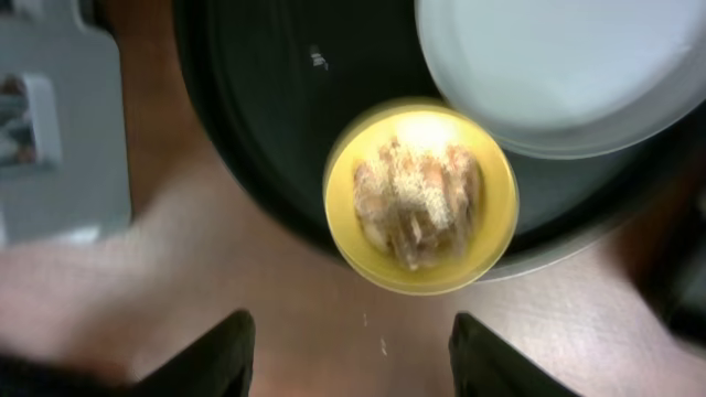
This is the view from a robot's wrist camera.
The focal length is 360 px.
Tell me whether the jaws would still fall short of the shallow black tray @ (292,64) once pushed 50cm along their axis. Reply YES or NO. NO.
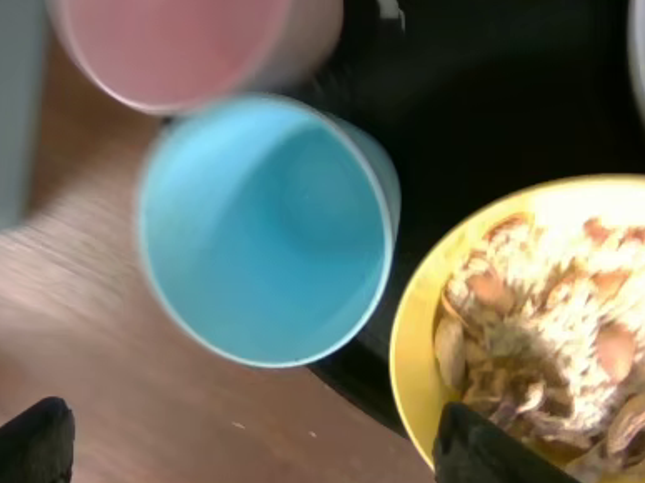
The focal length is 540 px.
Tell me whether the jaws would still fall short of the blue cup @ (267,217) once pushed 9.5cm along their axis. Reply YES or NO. YES.
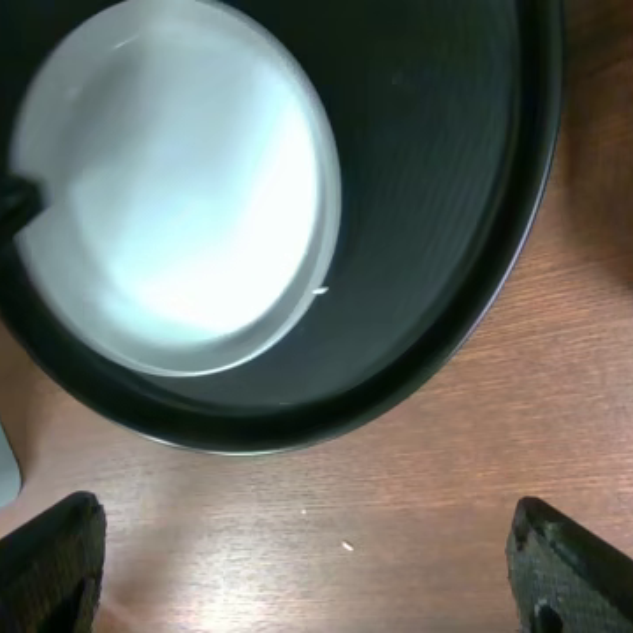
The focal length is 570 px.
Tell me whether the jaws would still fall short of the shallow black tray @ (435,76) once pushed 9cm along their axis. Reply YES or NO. YES.
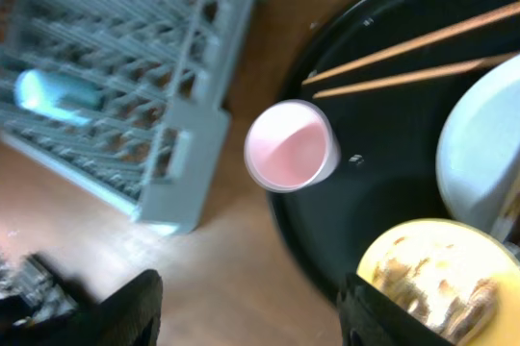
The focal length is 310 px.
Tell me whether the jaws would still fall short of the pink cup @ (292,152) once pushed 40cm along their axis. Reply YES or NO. NO.
